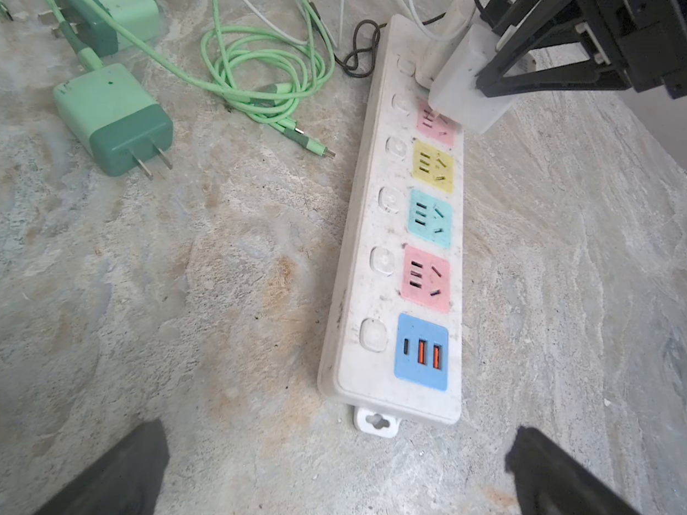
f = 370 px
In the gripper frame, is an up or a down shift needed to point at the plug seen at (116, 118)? You'd move up.
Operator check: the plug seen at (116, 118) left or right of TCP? Looks like left.
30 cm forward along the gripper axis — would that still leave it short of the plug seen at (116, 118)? no
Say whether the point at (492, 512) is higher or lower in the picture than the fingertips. In the picture, the point at (492, 512) appears lower than the fingertips.
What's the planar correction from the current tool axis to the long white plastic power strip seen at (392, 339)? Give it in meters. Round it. Shift 0.03 m right and 0.06 m down.
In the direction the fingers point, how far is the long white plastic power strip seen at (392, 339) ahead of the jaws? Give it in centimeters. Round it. About 10 cm.
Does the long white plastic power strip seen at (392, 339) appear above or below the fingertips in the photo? The long white plastic power strip seen at (392, 339) appears above the fingertips in the photo.
